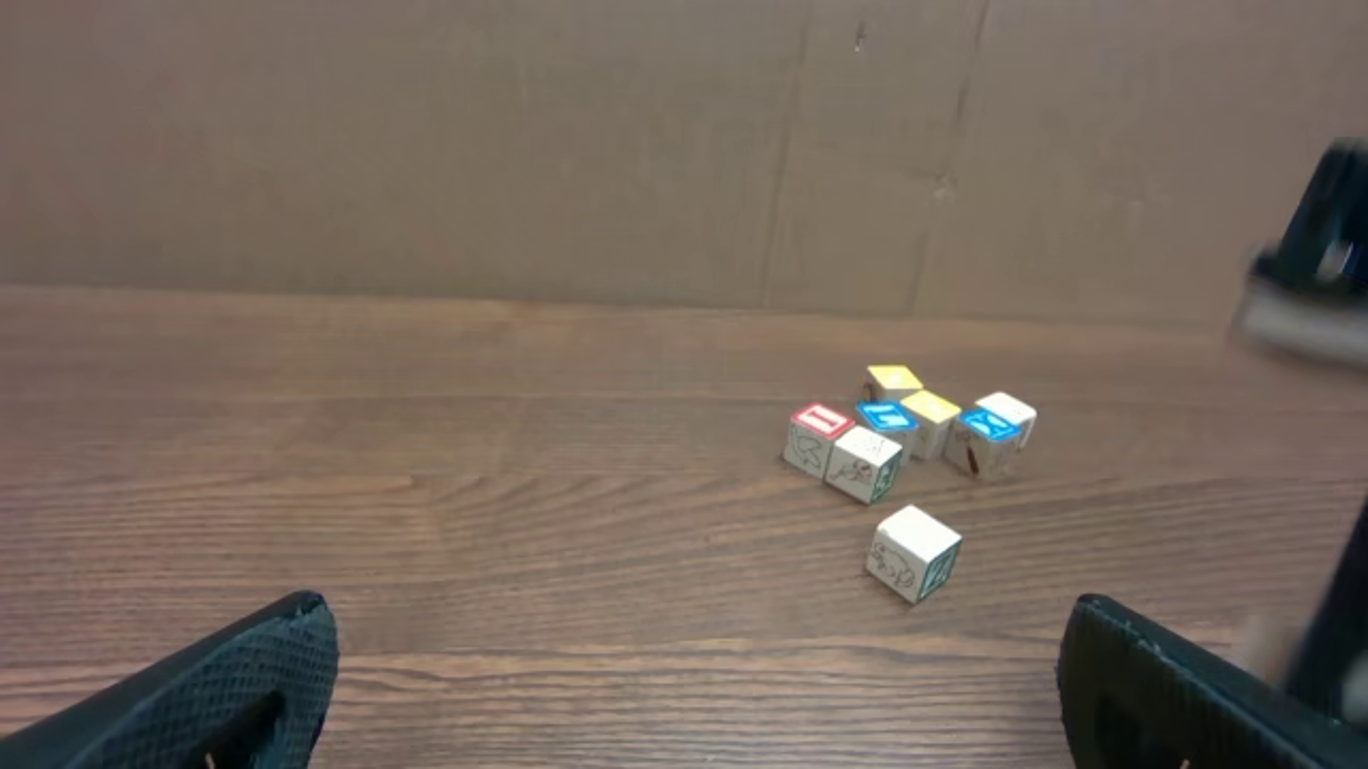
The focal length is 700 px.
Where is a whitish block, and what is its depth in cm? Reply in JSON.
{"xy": [913, 552], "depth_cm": 32.7}
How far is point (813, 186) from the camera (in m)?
0.592
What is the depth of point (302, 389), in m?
0.452
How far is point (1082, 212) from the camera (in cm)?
62.8
